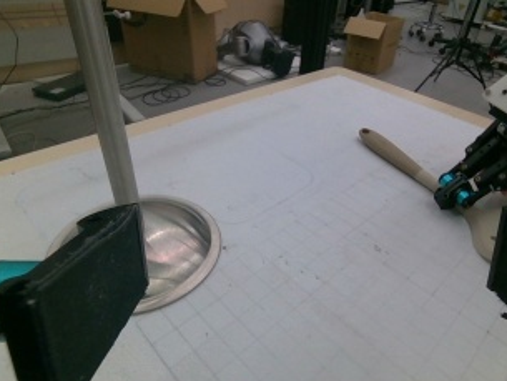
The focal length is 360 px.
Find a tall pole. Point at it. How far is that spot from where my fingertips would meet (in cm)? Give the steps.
Where the fingertips would meet: at (312, 223), depth: about 11.4 cm
Tall pole: at (85, 19), depth: about 21.3 cm
Forward = object depth - fingertip depth = 21.3 - 11.4 = 9.9 cm
Right of the fingertips: about -12.6 cm
Down from the fingertips: about -11.5 cm
Straight-line distance = sqrt(forward^2 + right^2 + down^2) = sqrt(9.9^2 + (-12.6)^2 + (-11.5)^2) = 19.7 cm
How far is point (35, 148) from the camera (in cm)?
157.9
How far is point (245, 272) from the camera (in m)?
0.316
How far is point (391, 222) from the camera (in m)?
0.386
